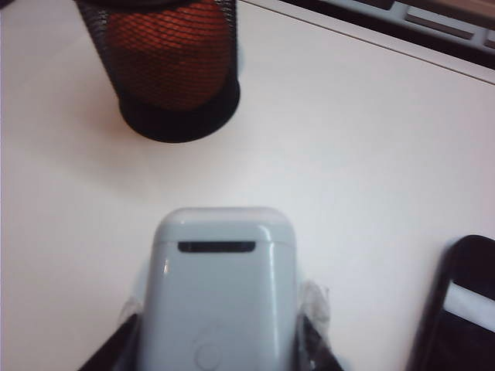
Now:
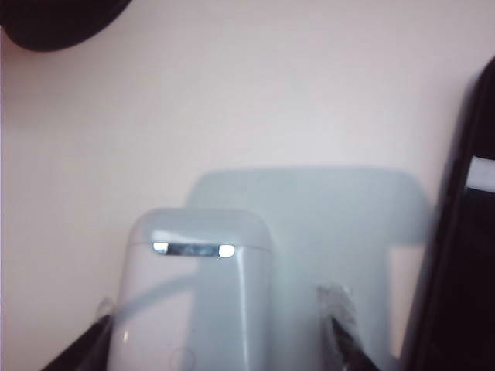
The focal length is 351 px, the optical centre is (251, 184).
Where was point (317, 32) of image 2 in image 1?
[354, 185]
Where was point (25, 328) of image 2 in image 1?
hidden
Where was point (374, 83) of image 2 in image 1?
[388, 230]
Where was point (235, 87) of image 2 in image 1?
[297, 208]
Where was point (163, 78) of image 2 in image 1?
[245, 187]
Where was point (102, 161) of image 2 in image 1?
hidden
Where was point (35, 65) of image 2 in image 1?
[144, 149]
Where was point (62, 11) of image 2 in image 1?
[179, 120]
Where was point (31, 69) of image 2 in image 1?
[139, 151]
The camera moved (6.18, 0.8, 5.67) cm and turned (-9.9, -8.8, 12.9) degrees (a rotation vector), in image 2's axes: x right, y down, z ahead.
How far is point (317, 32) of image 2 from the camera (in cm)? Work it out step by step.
In image 1: (354, 185)
Lens distortion: small
Without the rotation = (354, 185) rotated by (9.9, 8.8, -12.9) degrees = (409, 91)
Shift in x = 409 − 317 = 92 px
Pixels from centre = 409 − 251 = 158 px
Depth = (focal length × move right − pixels from centre × move ahead) ÷ shift = (351 × 6.18 − 158 × 5.67) ÷ 92 = (2169.18 − 895.86) ÷ 92 = 1273.32 ÷ 92 = 13.8 cm
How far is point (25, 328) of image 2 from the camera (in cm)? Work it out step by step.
In image 1: hidden, so can't triangulate
Depth by eye ≈ 12.7 cm
